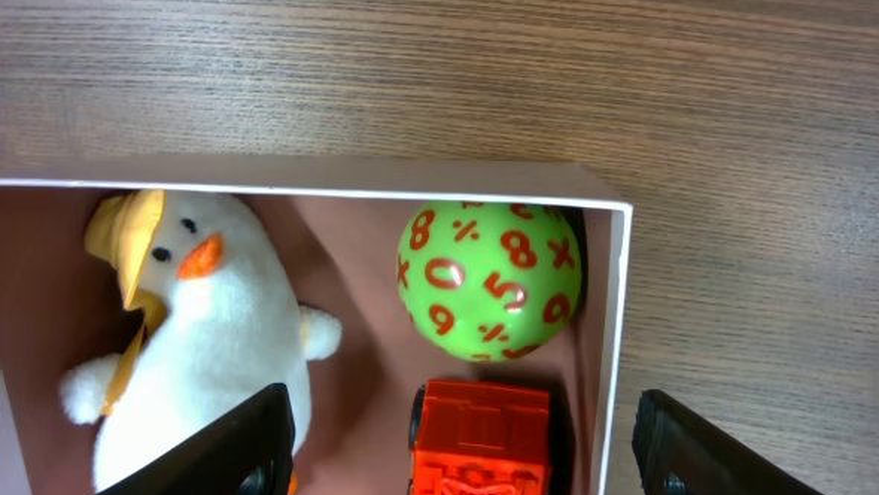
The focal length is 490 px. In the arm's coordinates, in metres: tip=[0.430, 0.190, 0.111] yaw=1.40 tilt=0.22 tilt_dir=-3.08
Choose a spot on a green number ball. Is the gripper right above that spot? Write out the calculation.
Green number ball: pixel (492, 263)
Where the gripper would land: (482, 307)
Gap right in the image ~ 0.003 m
Gap up in the image ~ 0.014 m
Image right, in the arm's axes = (cos(yaw), sin(yaw)) = (cos(1.40), sin(1.40)) = (0.170, 0.985)
Image up, in the arm's axes = (-sin(yaw), cos(yaw)) = (-0.985, 0.170)
Move = gap right * image right + gap up * image up = 0.003 * (0.170, 0.985) + 0.014 * (-0.985, 0.170) = (-0.013, 0.005) m
New position = tip + move = (0.430, 0.190) + (-0.013, 0.005) = (0.417, 0.195) m
Distance to move = sqrt((-0.013)**2 + 0.005**2) = 0.014 m
Lined up (within 0.02 m)? 0.014 < 0.02, so yes
